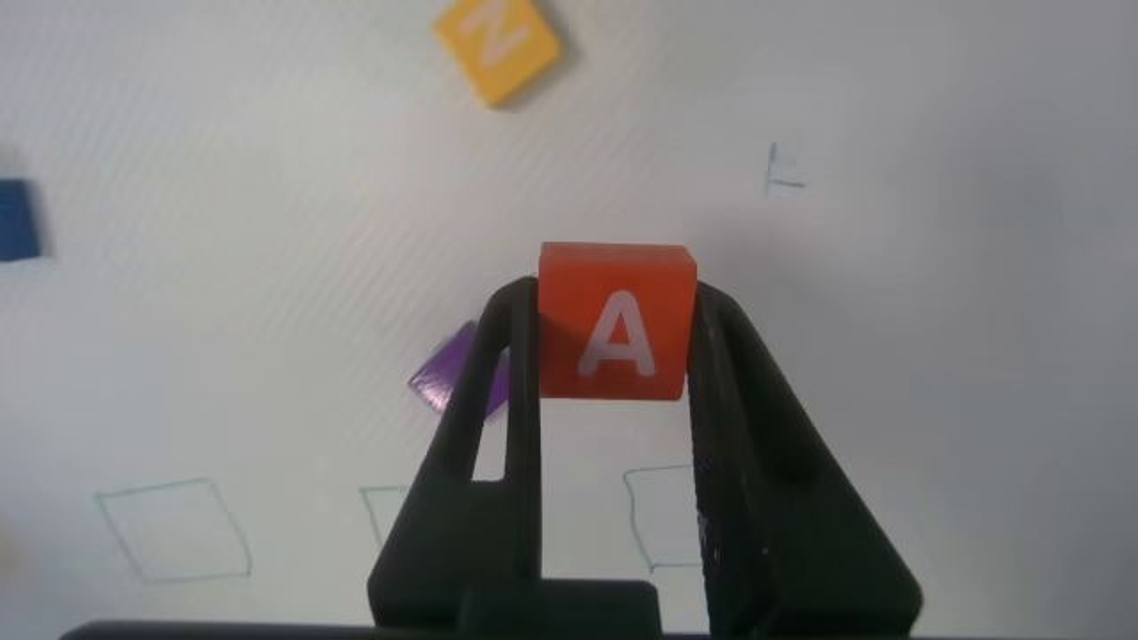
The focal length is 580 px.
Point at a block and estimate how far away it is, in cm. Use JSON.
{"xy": [616, 344], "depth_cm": 11.5}
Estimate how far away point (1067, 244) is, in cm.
19.7
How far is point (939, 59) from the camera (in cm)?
18.4
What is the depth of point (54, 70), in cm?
20.3
